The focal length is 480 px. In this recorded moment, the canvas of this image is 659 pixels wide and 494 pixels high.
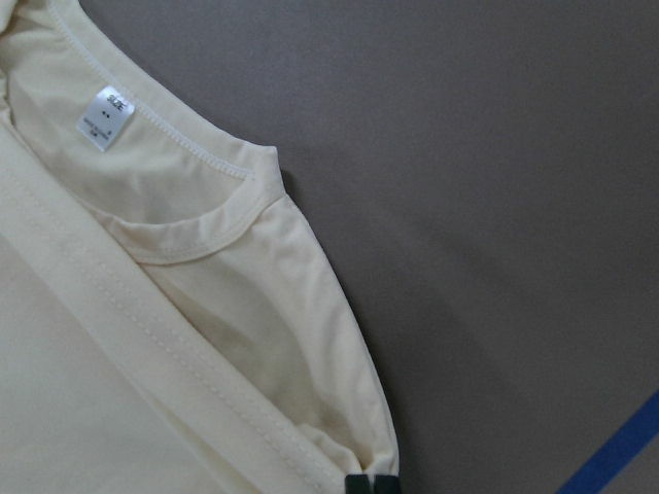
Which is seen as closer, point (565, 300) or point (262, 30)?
point (565, 300)

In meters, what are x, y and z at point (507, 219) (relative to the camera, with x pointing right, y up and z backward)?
(0.070, 0.010, -0.188)

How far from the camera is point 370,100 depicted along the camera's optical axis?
20.3cm

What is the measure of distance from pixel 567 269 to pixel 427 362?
0.07m

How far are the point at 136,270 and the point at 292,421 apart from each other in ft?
0.30

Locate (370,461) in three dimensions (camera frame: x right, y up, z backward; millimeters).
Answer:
(14, -78, -171)

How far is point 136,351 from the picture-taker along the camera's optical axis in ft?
0.62

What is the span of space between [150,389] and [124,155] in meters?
0.10

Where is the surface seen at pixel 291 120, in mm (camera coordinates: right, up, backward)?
(-17, 54, -208)

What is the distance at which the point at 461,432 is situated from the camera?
0.599ft

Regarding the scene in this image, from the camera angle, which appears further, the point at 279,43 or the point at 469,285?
the point at 279,43

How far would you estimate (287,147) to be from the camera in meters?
0.21

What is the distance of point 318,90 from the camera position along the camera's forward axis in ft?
0.68

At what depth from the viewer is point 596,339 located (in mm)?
178

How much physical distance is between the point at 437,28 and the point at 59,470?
0.25m

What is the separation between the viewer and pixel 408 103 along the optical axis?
20.0cm

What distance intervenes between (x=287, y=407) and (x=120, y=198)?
11.9cm

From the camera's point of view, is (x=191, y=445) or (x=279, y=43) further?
(x=279, y=43)

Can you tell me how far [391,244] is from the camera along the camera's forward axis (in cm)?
19.5

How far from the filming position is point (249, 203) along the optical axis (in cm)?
20.4
